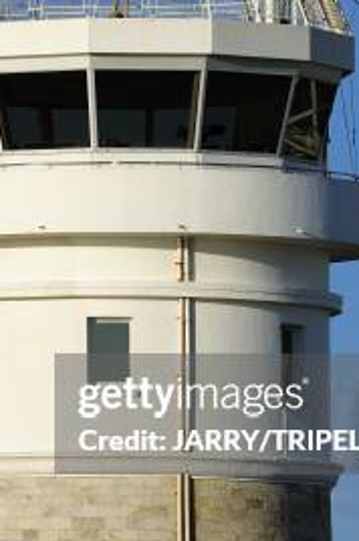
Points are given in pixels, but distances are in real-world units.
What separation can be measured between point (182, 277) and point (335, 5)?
538 centimetres

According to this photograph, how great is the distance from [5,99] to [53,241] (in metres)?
2.22

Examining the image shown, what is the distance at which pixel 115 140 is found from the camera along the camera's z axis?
66.4 meters

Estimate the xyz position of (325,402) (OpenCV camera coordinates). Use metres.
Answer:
(2.20, 1.99, 68.36)

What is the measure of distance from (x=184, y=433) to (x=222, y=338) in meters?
1.51

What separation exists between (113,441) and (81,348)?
142 cm

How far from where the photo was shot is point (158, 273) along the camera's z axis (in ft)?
217

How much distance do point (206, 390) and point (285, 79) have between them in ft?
15.6

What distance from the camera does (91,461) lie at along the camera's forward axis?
65.4m

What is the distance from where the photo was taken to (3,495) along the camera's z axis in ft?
216

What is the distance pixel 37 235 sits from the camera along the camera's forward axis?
216 ft

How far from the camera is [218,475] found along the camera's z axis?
2596 inches

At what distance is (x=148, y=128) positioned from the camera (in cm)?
6648

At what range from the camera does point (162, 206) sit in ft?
216

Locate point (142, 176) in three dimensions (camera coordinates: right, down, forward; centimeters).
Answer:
(-54, -136, 6599)

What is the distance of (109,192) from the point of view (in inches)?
2593

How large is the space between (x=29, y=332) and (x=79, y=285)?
1.05 meters

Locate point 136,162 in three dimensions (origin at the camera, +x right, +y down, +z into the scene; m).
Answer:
(-0.63, -1.57, 66.17)
